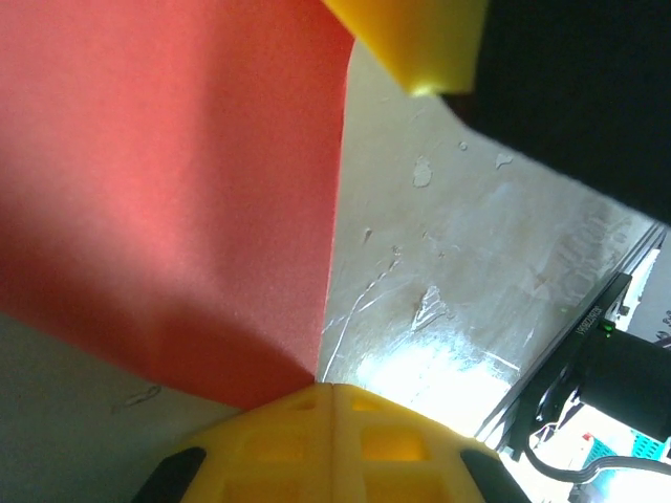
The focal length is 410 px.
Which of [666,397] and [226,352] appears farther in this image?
[666,397]

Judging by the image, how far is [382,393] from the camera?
0.12 meters

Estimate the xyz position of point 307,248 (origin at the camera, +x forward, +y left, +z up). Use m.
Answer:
(0.073, 0.004, 0.001)

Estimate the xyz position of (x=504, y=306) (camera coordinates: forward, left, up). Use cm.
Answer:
(16.4, -7.0, -2.1)

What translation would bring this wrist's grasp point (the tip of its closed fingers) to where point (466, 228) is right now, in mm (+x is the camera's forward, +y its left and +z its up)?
(21, -38, 42)

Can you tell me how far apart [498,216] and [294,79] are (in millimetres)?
91

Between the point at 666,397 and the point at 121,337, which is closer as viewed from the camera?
the point at 121,337

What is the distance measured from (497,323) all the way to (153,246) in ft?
0.48

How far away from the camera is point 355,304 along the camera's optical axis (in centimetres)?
9.0

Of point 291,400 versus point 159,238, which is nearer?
point 159,238

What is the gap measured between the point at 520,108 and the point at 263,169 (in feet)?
0.13

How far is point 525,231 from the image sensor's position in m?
0.15

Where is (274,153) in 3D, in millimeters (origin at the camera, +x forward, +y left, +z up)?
(61, 8, 15)

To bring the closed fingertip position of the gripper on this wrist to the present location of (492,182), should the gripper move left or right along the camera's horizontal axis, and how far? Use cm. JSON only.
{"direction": "right", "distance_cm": 4.5}

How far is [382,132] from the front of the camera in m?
0.08

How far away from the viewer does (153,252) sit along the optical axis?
0.175ft

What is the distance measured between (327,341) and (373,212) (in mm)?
29

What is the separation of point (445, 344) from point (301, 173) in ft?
0.30

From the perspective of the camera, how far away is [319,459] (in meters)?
0.06

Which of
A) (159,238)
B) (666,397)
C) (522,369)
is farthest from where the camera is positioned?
(666,397)

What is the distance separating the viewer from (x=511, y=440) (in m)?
0.27

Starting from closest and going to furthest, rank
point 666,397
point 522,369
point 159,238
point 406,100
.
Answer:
point 159,238, point 406,100, point 522,369, point 666,397

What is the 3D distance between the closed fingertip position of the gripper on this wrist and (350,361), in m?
0.01

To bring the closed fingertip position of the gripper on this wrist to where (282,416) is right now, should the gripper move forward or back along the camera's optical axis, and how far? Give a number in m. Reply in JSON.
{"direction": "back", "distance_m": 0.019}

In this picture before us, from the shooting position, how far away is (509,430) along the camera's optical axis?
0.26 meters

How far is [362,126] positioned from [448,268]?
0.190 ft

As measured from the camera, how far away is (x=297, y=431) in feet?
0.23
